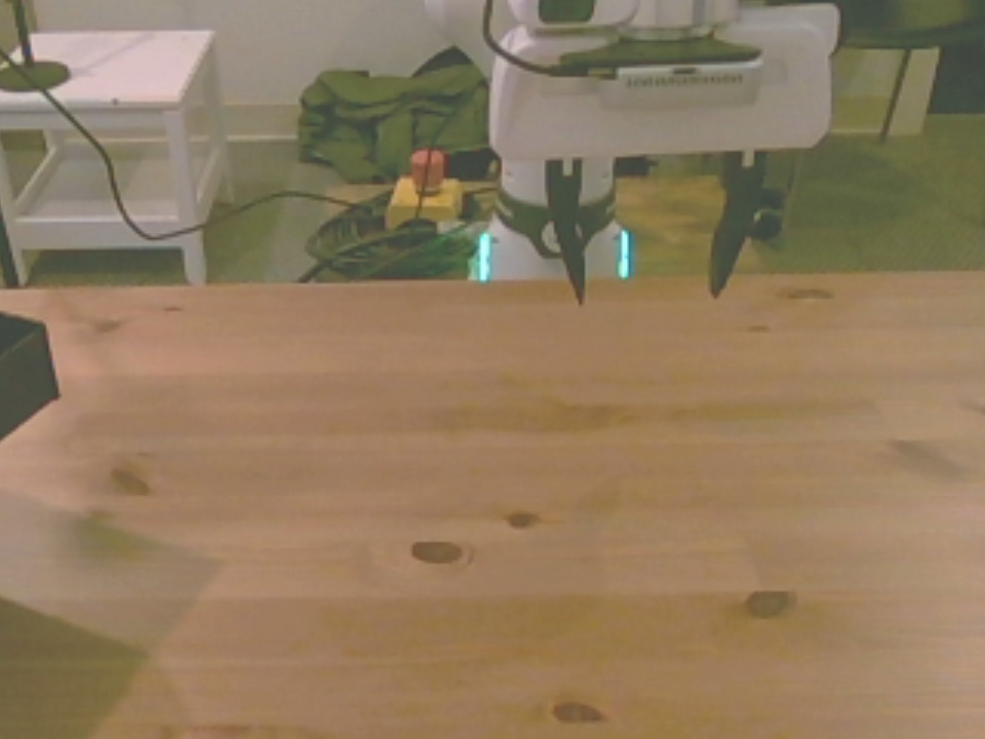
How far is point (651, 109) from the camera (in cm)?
69.7
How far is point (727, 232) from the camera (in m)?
0.739
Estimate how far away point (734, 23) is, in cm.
66.5
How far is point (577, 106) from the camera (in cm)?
69.7
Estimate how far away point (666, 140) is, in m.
0.705
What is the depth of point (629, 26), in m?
0.655
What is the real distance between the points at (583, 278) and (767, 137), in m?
0.136
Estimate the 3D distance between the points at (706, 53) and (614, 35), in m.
0.053
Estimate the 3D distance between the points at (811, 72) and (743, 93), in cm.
3.9
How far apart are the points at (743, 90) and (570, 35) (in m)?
0.107
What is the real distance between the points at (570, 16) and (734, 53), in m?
0.099
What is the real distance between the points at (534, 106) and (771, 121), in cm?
13.8
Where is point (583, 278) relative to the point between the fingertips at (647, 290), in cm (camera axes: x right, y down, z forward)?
-4.4, -0.7, -1.5
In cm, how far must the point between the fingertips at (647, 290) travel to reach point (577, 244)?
6.2
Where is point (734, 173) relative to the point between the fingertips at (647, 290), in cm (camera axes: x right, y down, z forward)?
4.1, -6.7, -4.7
